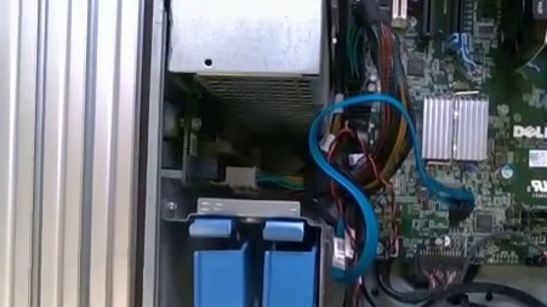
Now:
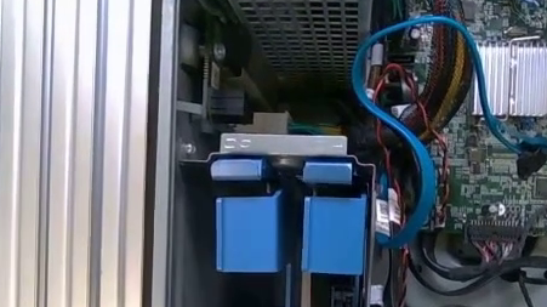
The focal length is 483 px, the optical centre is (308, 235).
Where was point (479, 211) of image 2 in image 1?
[428, 242]
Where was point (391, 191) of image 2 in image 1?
[346, 230]
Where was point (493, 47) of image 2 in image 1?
[438, 100]
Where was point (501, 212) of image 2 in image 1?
[447, 244]
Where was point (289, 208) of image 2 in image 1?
[254, 257]
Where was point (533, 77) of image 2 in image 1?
[472, 126]
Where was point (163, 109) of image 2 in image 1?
[149, 182]
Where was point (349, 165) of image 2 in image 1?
[301, 225]
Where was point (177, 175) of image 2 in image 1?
[162, 228]
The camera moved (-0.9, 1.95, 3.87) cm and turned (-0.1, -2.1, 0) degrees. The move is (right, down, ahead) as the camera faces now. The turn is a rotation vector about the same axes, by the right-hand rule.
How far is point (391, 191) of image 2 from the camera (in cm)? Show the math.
In image 1: (346, 230)
Lens distortion: small
Corrected for the turn = (346, 230) rotated by (0.1, 2.1, 0) degrees = (364, 229)
Parallax in y = 229 - 191 = 38 px
Pixels from centre = 229 - 235 = -6 px
Depth = (focal length * move down - pixels from centre * move ahead) / parallax = (483 * 1.95 - (-6) * 3.87) / 38 = (941.85 - (-23.22)) / 38 = 965.07 / 38 = 25.4 cm
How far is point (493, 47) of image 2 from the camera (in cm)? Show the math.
In image 1: (438, 100)
Lens distortion: small
Corrected for the turn = (438, 100) rotated by (0.1, 2.1, 0) degrees = (457, 98)
Parallax in y = 98 - 47 = 51 px
Pixels from centre = 98 - 235 = -137 px
Depth = (focal length * move down - pixels from centre * move ahead) / parallax = (483 * 1.95 - (-137) * 3.87) / 51 = (941.85 - (-530.19)) / 51 = 1472.04 / 51 = 28.9 cm
